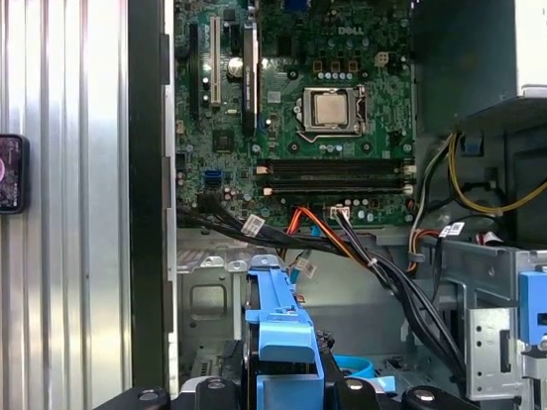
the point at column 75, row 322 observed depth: 39.4 cm
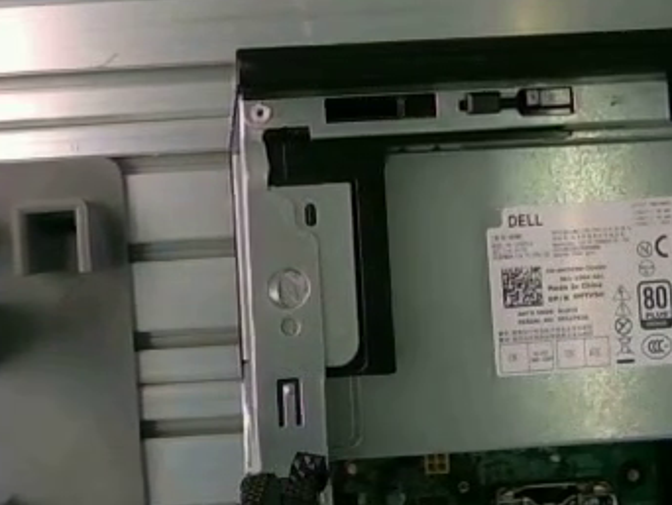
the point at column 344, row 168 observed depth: 18.6 cm
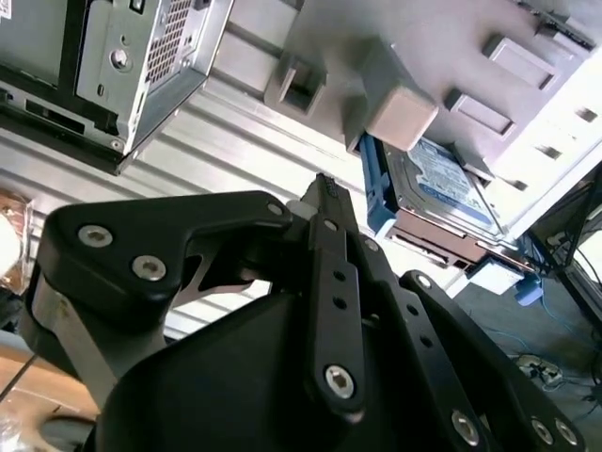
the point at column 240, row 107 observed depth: 33.6 cm
